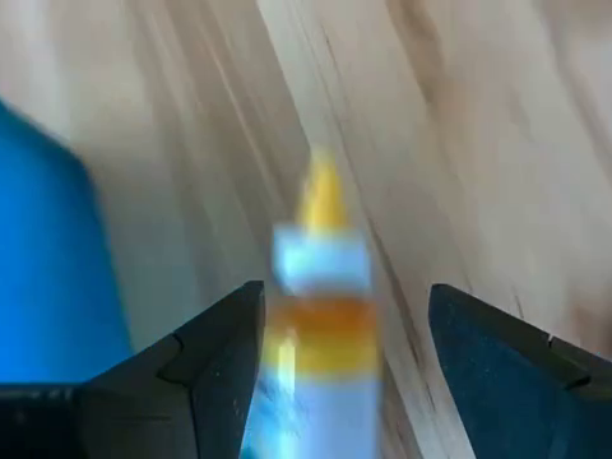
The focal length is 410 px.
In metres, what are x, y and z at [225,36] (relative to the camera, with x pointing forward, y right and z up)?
(0.163, -0.032, 0.076)

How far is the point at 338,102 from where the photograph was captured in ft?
0.499

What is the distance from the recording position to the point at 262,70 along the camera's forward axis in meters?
0.159

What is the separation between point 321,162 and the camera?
150 mm

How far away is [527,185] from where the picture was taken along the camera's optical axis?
5.39 inches

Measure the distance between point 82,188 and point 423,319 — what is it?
0.133 m

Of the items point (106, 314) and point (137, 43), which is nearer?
point (106, 314)

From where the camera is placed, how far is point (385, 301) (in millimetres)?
140

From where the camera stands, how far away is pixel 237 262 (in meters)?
0.151

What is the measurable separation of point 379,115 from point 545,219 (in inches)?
2.63

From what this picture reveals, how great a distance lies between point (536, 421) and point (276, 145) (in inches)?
4.69

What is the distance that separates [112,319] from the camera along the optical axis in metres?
0.149

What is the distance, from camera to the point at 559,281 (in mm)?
131

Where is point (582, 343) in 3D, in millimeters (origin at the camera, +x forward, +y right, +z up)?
(128, 88, -37)

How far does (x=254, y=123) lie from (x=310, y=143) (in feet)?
0.076

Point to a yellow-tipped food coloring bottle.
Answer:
(318, 318)

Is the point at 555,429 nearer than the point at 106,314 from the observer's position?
Yes

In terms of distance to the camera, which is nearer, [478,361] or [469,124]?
[478,361]
